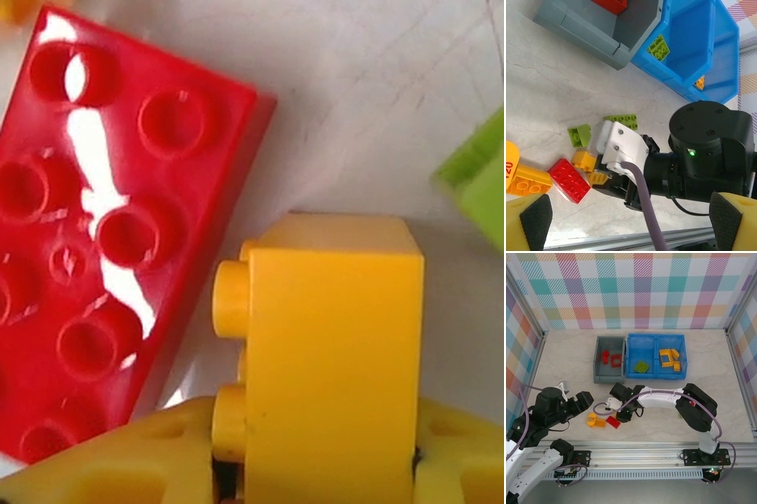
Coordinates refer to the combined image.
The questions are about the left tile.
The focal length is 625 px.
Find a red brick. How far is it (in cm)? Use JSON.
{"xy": [86, 245], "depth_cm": 8.5}
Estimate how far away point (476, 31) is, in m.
0.094
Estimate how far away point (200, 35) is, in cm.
9.9
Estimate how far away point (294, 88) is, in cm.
9.8
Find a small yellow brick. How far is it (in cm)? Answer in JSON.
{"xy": [331, 354], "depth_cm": 6.7}
